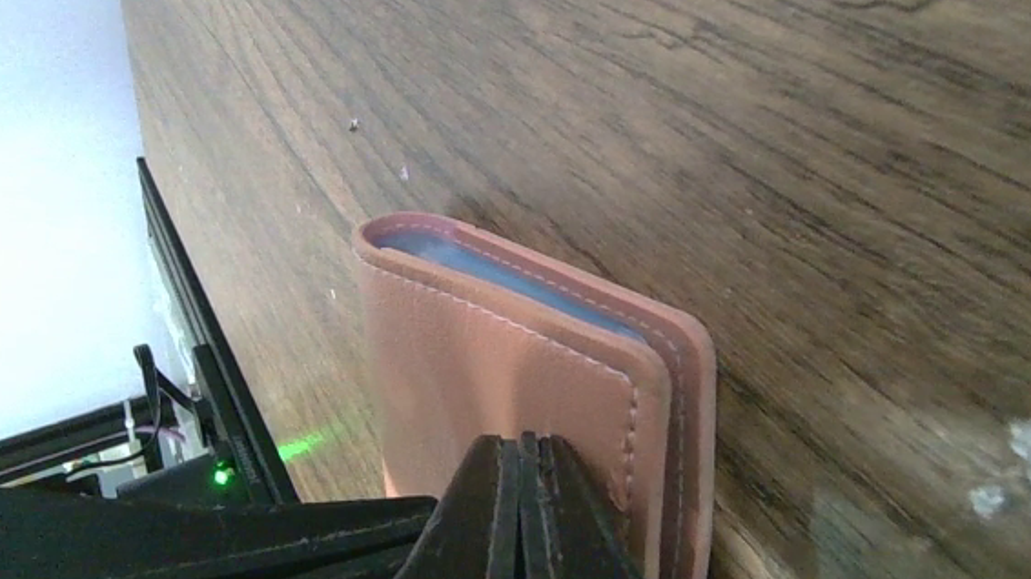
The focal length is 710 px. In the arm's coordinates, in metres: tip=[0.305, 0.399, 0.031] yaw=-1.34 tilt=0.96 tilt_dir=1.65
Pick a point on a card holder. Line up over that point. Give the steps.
Card holder: at (494, 337)
Where the gripper would land: (623, 429)
Gap right in the picture: about -0.009 m
Gap up in the picture: about 0.017 m
Picture right, in the arm's axes = (cos(yaw), sin(yaw)) = (cos(-1.34), sin(-1.34)) = (0.229, -0.973)
Picture up, in the arm's axes = (-sin(yaw), cos(yaw)) = (0.973, 0.229)
Move = gap right * picture right + gap up * picture up = -0.009 * (0.229, -0.973) + 0.017 * (0.973, 0.229) = (0.014, 0.013) m
Goal = tip + move = (0.305, 0.399) + (0.014, 0.013) = (0.319, 0.412) m
Distance to move = sqrt(0.014^2 + 0.013^2) = 0.019 m
Already lined up (within 0.02 m)? 0.019 < 0.02, so yes
